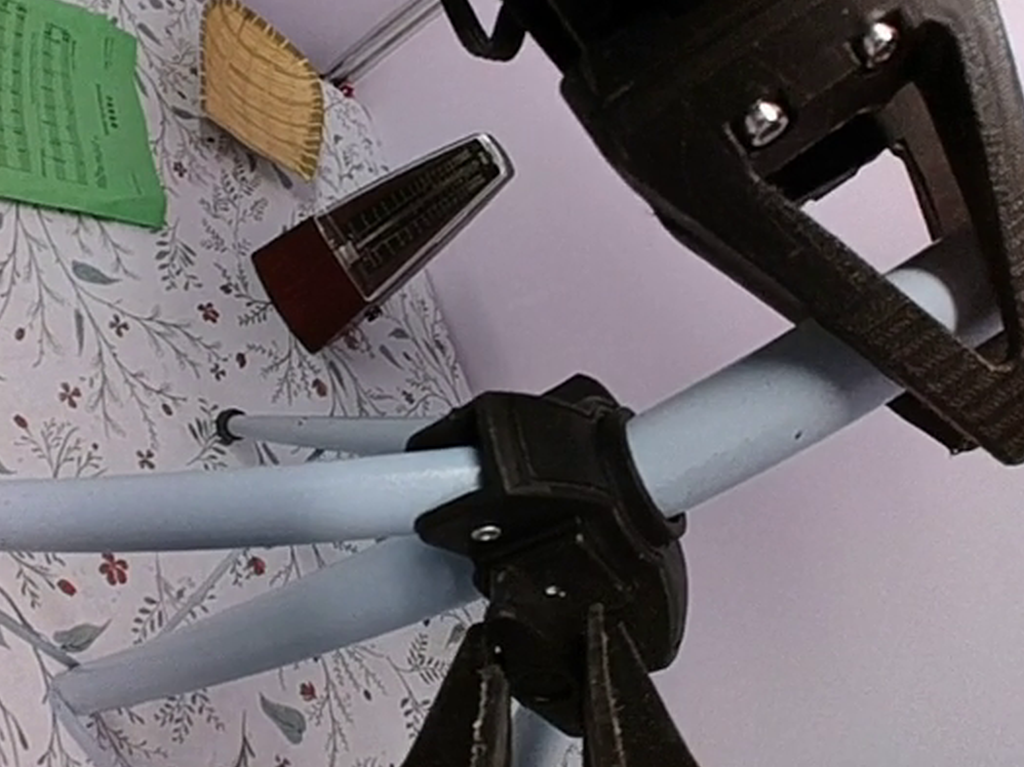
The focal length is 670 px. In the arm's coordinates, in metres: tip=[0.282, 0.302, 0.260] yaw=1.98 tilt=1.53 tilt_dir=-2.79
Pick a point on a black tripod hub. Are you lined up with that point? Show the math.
Black tripod hub: pixel (564, 518)
Going straight down, the gripper lands at: (546, 648)
Gap right in the image ≈ -0.014 m, after correcting for the viewing angle (in raw pixels, the point is right of the landing spot)
Gap up in the image ≈ 0.010 m
Image right, in the arm's axes = (cos(yaw), sin(yaw)) = (cos(1.98), sin(1.98)) = (-0.398, 0.917)
Image up, in the arm's axes = (-sin(yaw), cos(yaw)) = (-0.917, -0.398)
Move = gap right × image right + gap up × image up = -0.014 × (-0.398, 0.917) + 0.010 × (-0.917, -0.398) = (-0.004, -0.017) m
Target = tip + move = (0.282, 0.302) + (-0.004, -0.017) = (0.278, 0.285) m
Distance to move = √((-0.004)² + (-0.017)²) = 0.017 m
Lined up (within 0.02 m)? 0.017 < 0.02, so yes
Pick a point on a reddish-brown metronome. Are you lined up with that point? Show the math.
Reddish-brown metronome: pixel (369, 244)
Going straight down, the gripper lands at: (546, 648)
Gap right in the image ≈ 0.004 m
Gap up in the image ≈ 0.384 m
Image right, in the arm's axes = (cos(yaw), sin(yaw)) = (cos(1.98), sin(1.98)) = (-0.398, 0.917)
Image up, in the arm's axes = (-sin(yaw), cos(yaw)) = (-0.917, -0.398)
Move = gap right × image right + gap up × image up = 0.004 × (-0.398, 0.917) + 0.384 × (-0.917, -0.398) = (-0.354, -0.149) m
Target = tip + move = (0.282, 0.302) + (-0.354, -0.149) = (-0.072, 0.153) m
Distance to move = √((-0.354)² + (-0.149)²) = 0.384 m
Lined up (within 0.02 m)? 0.384 ≥ 0.02, so no
